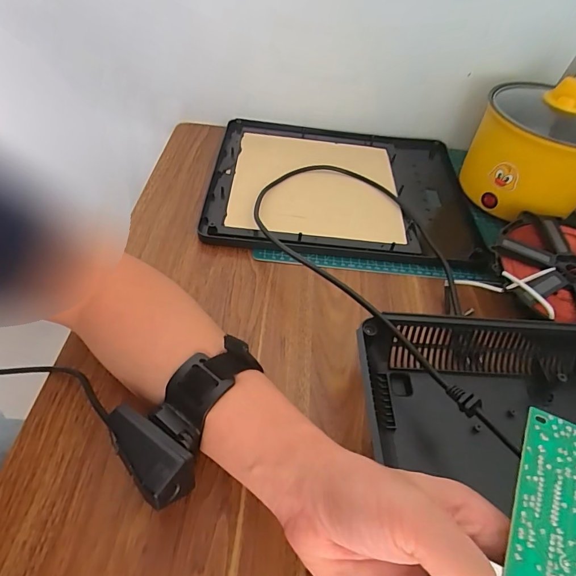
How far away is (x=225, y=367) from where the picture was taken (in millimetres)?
272

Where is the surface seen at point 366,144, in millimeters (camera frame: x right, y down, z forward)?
(125, -230, 635)

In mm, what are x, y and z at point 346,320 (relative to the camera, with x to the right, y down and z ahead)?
(60, 33, 408)

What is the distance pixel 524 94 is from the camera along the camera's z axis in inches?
20.25

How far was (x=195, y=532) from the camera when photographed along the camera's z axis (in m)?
0.274

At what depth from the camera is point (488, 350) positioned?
36.8 cm

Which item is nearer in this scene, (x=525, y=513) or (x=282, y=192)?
(x=525, y=513)

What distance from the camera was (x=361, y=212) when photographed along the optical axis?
498mm

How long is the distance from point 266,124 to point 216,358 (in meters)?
0.478

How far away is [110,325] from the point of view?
288mm

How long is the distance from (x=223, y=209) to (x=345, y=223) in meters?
0.152

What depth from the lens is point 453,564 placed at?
6.57 inches

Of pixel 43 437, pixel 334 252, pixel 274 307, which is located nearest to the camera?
pixel 43 437

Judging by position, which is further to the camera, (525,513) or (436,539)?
(525,513)

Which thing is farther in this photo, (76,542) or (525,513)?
(76,542)

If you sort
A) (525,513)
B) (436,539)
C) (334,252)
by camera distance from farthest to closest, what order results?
(334,252) → (525,513) → (436,539)

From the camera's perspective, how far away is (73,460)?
29.4 cm

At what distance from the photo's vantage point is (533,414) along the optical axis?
224mm

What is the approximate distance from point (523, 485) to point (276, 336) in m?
0.228

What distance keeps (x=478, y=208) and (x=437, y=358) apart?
0.279m

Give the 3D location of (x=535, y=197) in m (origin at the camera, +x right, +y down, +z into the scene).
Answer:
(0.309, -0.112, 0.495)

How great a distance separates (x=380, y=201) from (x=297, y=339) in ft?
0.769

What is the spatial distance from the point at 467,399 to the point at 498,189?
332mm
